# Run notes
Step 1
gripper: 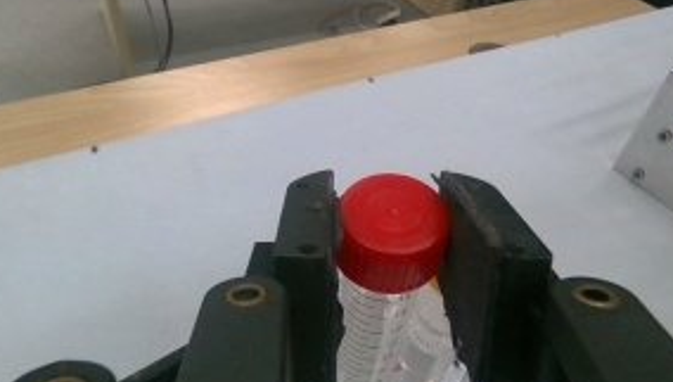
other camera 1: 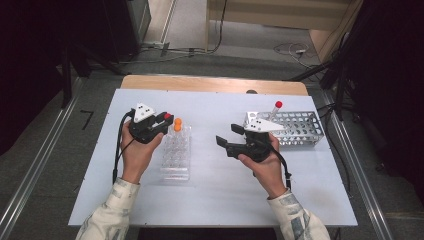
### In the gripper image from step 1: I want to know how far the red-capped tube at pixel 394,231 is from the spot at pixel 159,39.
About 187.6 centimetres.

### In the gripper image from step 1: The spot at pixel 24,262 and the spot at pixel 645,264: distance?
About 32.2 centimetres.

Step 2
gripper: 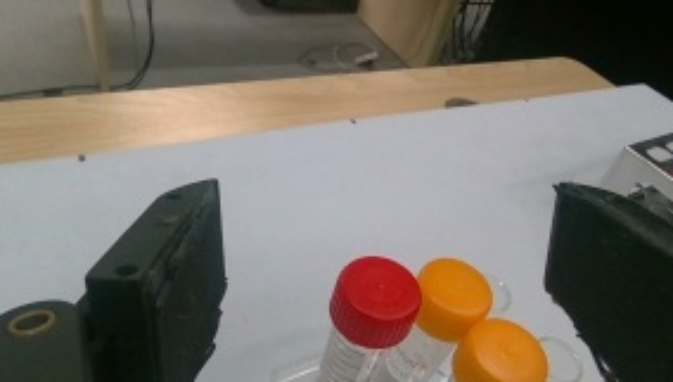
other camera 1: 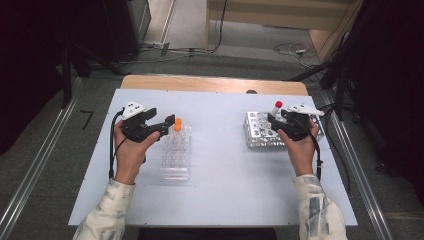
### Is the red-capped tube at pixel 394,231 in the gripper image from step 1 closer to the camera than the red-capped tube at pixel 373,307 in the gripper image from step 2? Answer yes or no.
Yes.

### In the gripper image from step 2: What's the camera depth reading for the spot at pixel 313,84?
About 49.0 centimetres.

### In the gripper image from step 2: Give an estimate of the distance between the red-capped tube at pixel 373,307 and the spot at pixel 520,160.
About 34.0 centimetres.

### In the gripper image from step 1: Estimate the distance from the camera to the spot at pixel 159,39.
About 178.2 centimetres.

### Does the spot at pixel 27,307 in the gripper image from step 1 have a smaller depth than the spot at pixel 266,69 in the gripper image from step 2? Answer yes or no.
Yes.

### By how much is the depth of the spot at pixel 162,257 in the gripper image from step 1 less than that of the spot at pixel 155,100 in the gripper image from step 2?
16.0 centimetres.

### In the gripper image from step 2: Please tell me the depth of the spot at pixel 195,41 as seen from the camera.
About 191.6 centimetres.

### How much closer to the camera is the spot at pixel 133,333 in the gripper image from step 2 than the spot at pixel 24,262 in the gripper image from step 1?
18.1 centimetres.

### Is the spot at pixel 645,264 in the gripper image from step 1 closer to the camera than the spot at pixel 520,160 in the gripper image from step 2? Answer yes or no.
Yes.

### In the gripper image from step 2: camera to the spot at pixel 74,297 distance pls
About 24.4 centimetres.

